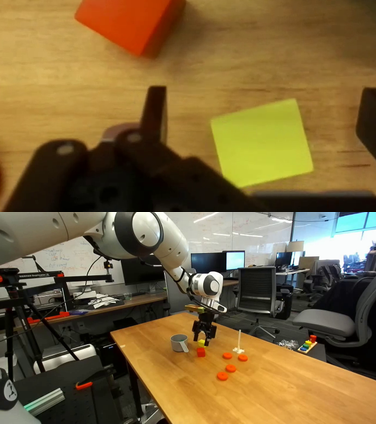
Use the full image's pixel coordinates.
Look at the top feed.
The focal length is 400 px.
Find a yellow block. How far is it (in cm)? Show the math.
Position in the image: (262, 143)
Opposite edges: (218, 155), (305, 134)
Size in the image = sqrt((305 - 218)^2 + (155 - 134)^2) = 89 px
Actual size ≈ 3.4 cm
Distance = focal length * actual size / size in the image = 400 * 3.4 / 89 = 15.3 cm
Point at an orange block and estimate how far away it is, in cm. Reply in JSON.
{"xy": [131, 4], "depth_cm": 15.9}
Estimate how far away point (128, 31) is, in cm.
15.9
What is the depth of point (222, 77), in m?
0.183
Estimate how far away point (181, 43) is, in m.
0.185
